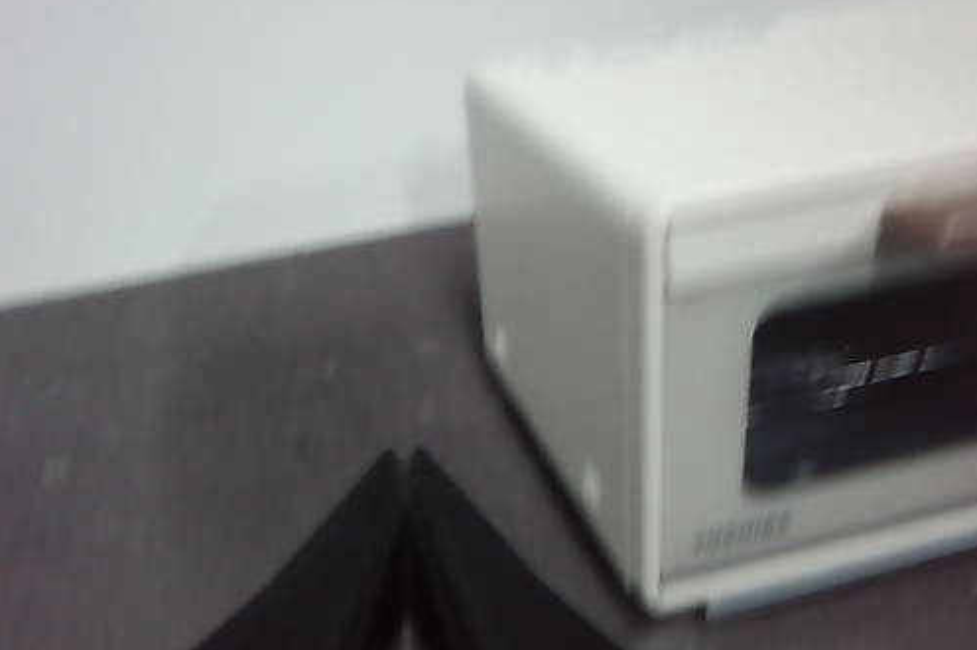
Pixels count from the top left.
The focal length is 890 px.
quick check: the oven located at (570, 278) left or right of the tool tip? Right
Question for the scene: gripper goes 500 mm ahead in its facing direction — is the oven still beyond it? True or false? False
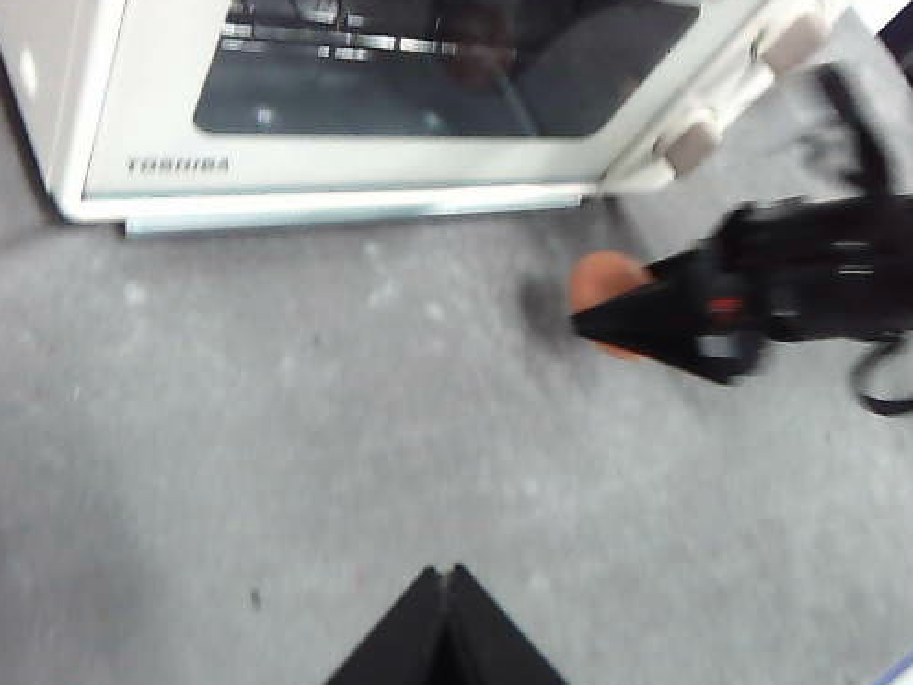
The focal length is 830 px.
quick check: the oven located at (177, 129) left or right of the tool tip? Left
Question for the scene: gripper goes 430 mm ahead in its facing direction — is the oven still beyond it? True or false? False
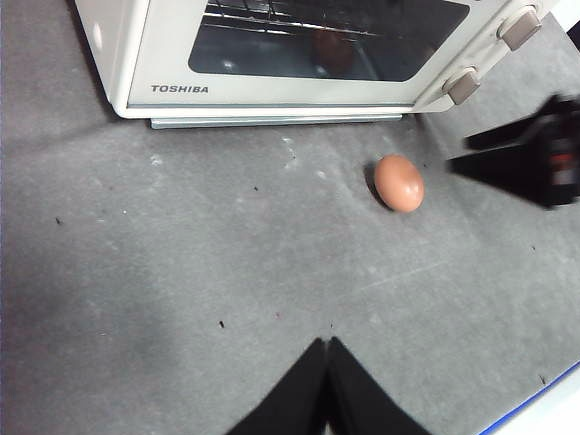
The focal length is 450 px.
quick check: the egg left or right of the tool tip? Right
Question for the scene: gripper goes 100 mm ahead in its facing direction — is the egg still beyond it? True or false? True
